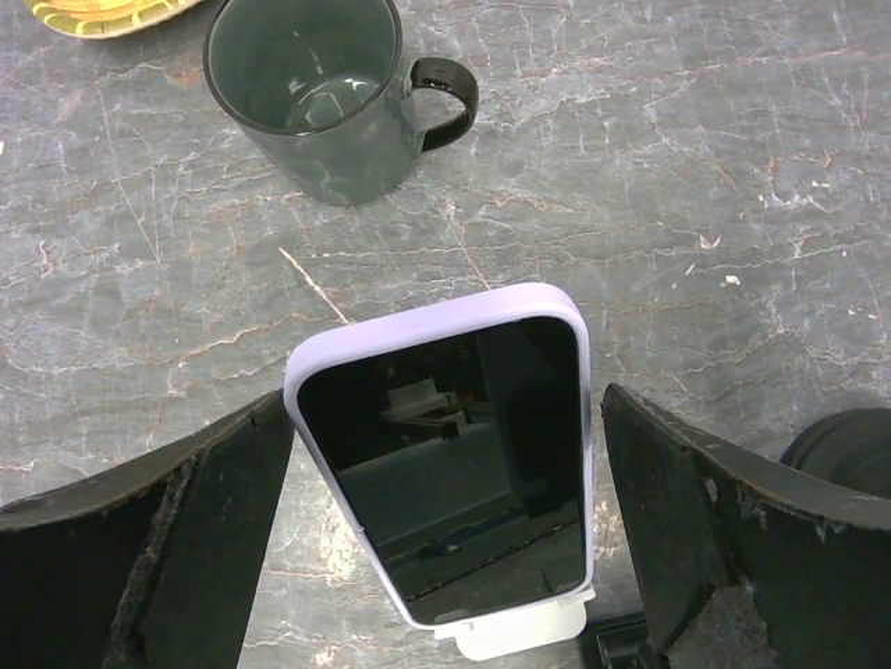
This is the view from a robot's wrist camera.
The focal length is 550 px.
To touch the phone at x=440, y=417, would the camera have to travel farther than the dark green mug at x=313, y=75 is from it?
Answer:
no
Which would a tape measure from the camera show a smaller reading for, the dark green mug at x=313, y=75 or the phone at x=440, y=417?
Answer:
the phone
